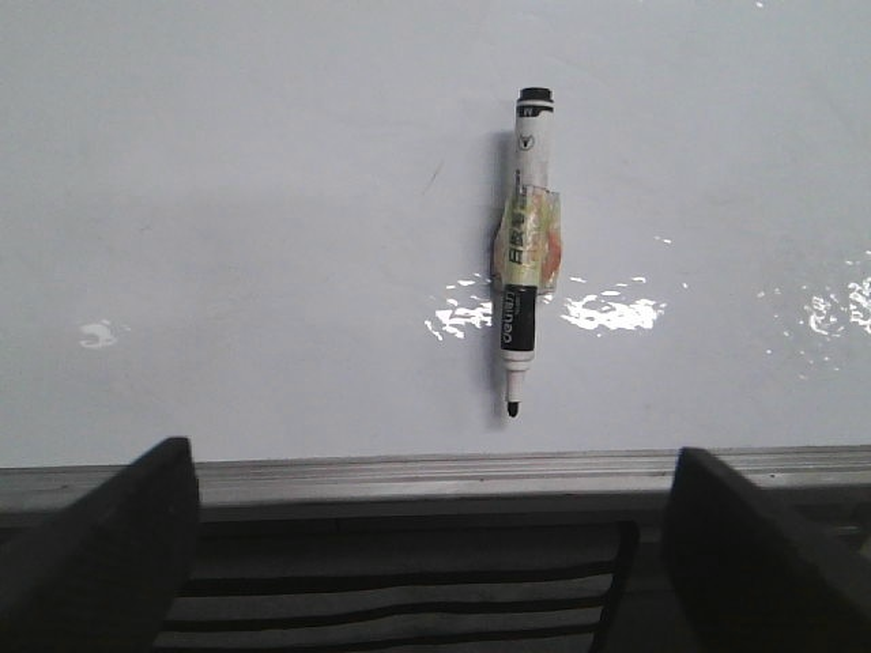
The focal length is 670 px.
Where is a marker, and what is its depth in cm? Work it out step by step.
Location: (531, 221)
Edge pixels: (521, 386), (536, 88)
Apparent span = √((536 - 521)² + (386 - 88)²) = 298 px
True span ≈ 12.1 cm
Distance from the camera = focal length · true span / apparent span = 670 · 12.1 / 298 = 27.2 cm
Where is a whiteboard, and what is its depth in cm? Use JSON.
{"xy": [252, 189], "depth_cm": 29.0}
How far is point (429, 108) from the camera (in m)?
0.29
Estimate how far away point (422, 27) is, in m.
0.29
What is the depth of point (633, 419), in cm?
30.6
